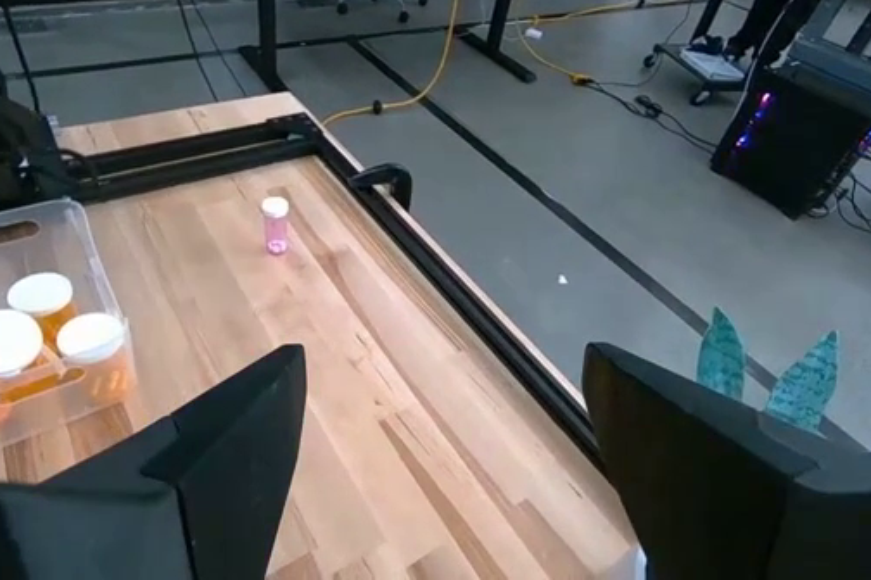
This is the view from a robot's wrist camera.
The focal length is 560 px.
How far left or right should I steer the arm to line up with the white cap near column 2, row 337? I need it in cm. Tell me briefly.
About 28 cm to the left.
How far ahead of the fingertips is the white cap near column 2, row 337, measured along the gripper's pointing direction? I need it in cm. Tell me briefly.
24 cm or so.
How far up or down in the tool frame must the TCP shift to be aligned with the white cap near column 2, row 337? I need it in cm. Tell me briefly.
Move 12 cm down.
